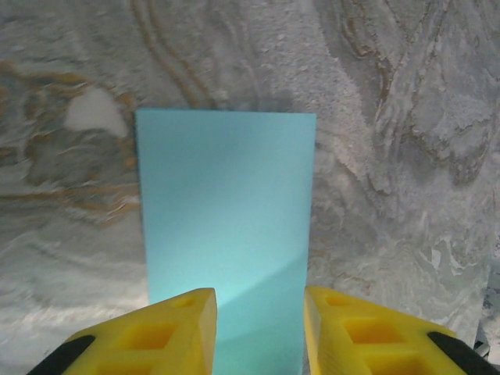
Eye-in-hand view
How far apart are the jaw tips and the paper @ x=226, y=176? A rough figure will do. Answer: I'd put it at 0.08m.
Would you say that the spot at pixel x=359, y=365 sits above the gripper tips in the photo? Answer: No.
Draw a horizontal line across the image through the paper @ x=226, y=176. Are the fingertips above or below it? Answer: In the image, the fingertips are below the paper @ x=226, y=176.
